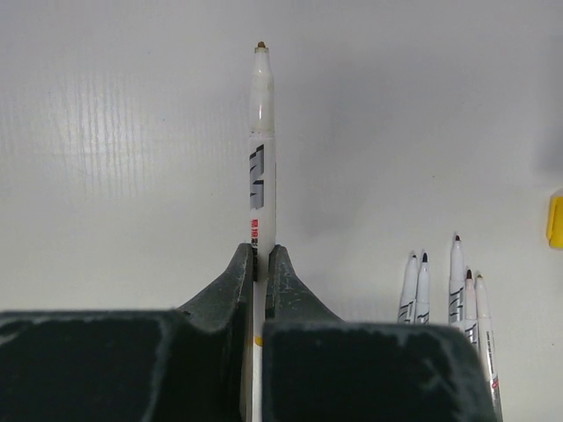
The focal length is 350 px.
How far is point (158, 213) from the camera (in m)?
0.23
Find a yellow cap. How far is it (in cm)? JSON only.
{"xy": [556, 208], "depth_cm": 26.2}
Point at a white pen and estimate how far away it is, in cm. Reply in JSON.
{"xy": [487, 355], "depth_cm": 25.1}
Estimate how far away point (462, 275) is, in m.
0.25
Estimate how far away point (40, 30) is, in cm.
22.6
